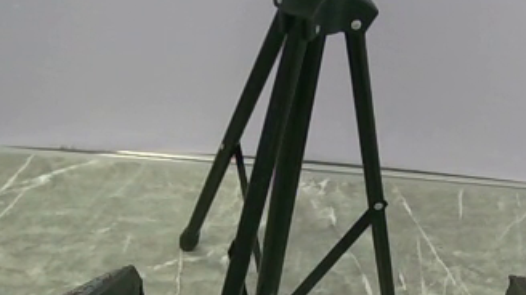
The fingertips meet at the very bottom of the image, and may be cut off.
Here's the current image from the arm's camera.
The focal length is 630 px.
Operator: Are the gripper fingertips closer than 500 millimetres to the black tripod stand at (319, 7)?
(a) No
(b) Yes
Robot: b
